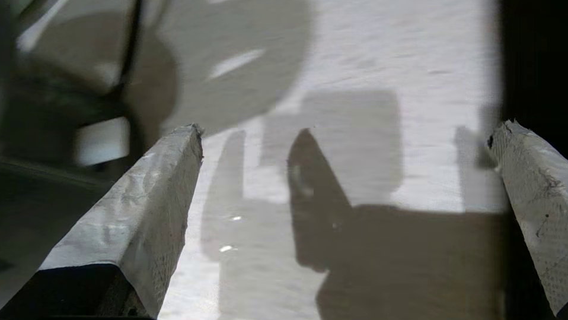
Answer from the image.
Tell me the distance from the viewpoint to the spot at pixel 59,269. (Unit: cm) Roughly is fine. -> 8 centimeters
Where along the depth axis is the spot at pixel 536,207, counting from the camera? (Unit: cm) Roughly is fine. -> 9 centimeters
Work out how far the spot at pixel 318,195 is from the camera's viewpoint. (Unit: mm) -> 187 millimeters
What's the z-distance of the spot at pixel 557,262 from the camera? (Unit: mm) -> 84 millimeters
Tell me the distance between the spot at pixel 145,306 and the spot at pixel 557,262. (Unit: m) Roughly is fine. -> 0.09 meters
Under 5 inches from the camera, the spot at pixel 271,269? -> No
